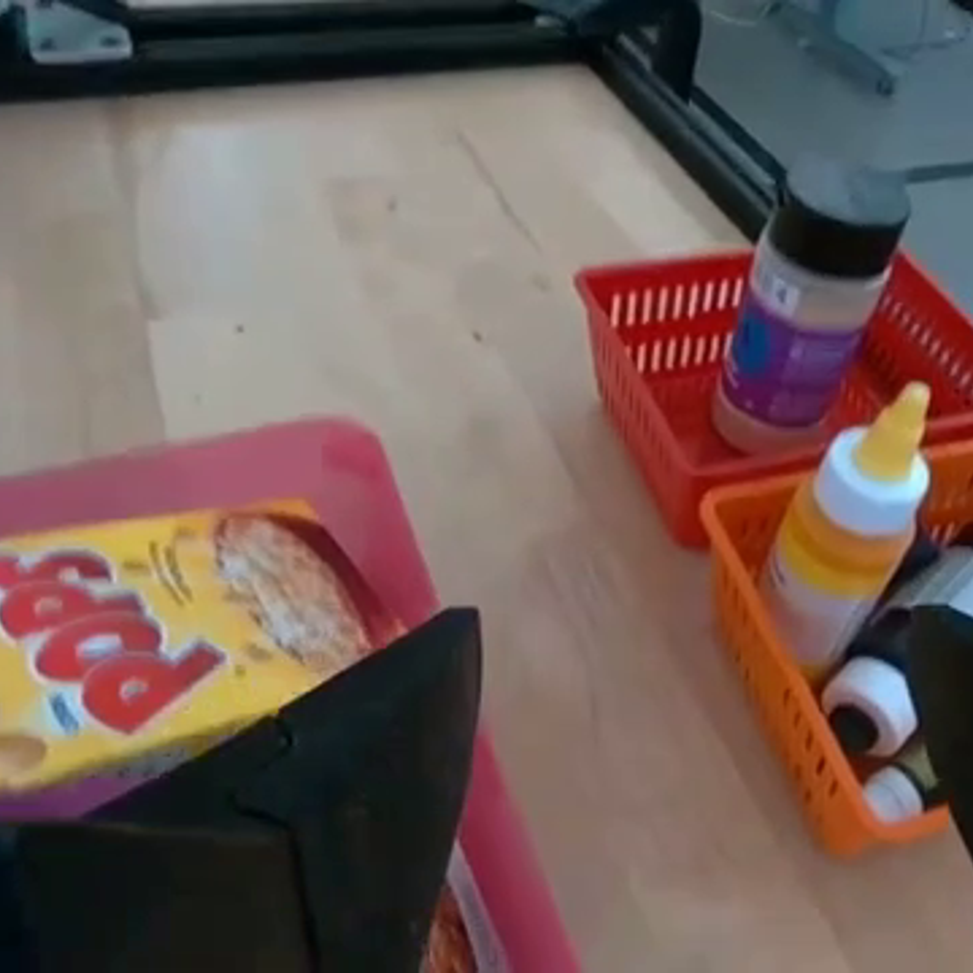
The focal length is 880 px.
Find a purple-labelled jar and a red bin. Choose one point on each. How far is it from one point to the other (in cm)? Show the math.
Purple-labelled jar: at (806, 301), depth ≈ 30.0 cm
Red bin: at (671, 336), depth ≈ 37.1 cm
Difference in the image plane ≈ 4.1 cm
Depth difference = 37.1 − 30.0 = 7.1 cm
Total distance = √(difference in the image plane² + depth difference²) = √(4.1² + 7.1²) = 8.2 cm
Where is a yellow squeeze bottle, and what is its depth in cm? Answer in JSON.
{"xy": [847, 528], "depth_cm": 23.1}
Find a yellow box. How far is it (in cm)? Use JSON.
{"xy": [39, 679], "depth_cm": 18.3}
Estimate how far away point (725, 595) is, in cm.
27.5
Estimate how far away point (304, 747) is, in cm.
6.8
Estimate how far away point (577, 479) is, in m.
0.343
